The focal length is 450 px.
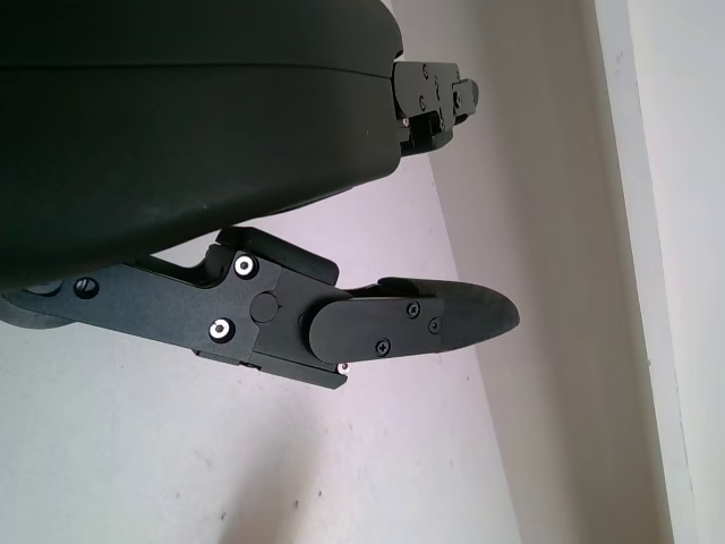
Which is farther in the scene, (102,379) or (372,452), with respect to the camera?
(372,452)

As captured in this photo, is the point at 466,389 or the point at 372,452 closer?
the point at 372,452

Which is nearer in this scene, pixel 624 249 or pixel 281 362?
pixel 281 362

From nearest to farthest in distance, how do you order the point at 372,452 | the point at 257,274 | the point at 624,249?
the point at 257,274 < the point at 372,452 < the point at 624,249

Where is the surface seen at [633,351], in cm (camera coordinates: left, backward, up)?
(-28.6, -46.3, -8.8)

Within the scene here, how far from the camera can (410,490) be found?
12.33 inches

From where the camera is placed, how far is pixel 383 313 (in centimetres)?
9.4

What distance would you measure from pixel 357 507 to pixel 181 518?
125mm

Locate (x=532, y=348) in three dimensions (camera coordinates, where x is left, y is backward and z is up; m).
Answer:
(-0.197, -0.509, -0.092)

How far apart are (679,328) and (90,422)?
50.3cm

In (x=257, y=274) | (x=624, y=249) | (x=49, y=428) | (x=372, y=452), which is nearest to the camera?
(x=257, y=274)

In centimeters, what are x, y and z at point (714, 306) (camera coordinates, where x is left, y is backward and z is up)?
(-34.3, -42.8, -3.7)

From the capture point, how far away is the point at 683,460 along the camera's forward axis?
0.46 metres

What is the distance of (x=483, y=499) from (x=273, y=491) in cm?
32.4

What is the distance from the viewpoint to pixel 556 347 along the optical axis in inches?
19.62

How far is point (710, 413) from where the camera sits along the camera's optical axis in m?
0.46

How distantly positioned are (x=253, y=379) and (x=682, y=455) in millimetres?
485

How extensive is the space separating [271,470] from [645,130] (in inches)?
16.46

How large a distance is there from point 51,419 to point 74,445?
0.01 metres

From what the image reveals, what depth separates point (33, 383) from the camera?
0.12 metres

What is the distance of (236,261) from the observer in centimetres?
7.9

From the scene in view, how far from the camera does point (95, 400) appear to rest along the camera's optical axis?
137 millimetres

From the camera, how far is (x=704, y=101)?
1.258 feet
